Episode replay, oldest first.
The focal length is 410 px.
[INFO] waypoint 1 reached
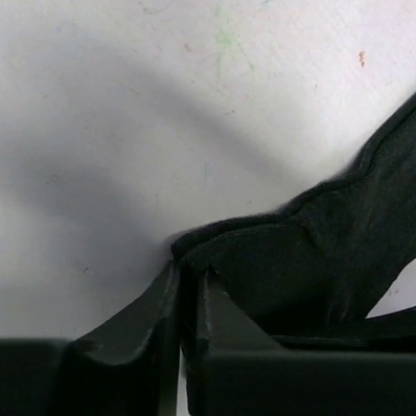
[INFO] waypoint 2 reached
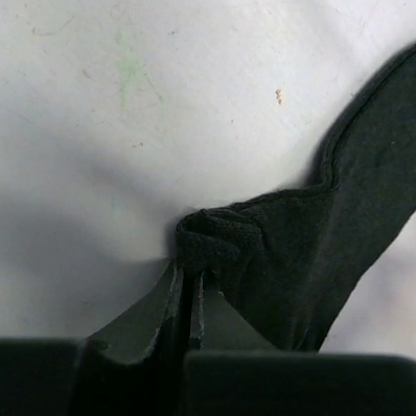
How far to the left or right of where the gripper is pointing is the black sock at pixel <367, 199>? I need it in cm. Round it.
9 centimetres right
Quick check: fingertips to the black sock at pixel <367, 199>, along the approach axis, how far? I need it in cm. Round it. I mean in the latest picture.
6 centimetres
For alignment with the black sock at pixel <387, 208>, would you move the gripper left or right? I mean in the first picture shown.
right
